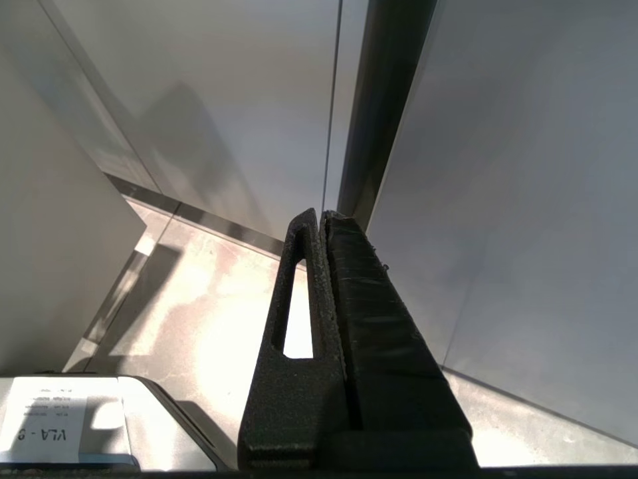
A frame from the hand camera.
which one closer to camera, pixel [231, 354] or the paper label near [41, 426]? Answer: The paper label near [41, 426] is closest.
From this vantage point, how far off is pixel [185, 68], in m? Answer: 0.416 m from the camera.
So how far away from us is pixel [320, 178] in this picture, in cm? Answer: 51.0 cm or so.
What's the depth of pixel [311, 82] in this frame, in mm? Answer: Looks like 368 mm.
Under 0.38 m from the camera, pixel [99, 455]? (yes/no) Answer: No
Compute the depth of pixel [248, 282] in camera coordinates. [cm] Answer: Roughly 84.7 cm from the viewpoint.
